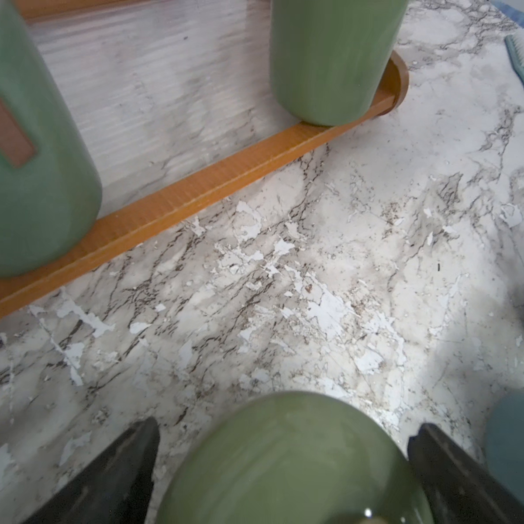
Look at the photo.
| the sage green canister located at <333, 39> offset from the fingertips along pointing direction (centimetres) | 11.7 |
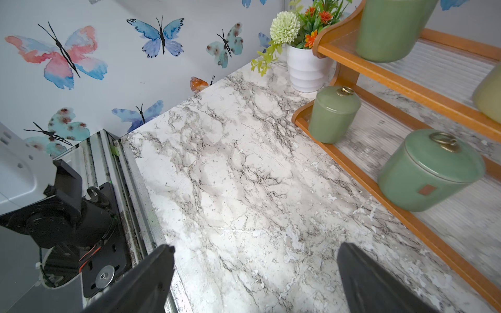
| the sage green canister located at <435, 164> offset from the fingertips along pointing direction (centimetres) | 12.1 |
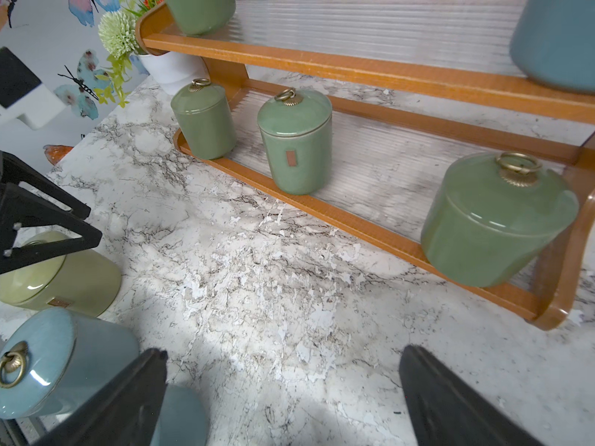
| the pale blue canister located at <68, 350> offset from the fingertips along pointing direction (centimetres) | 7.8 |
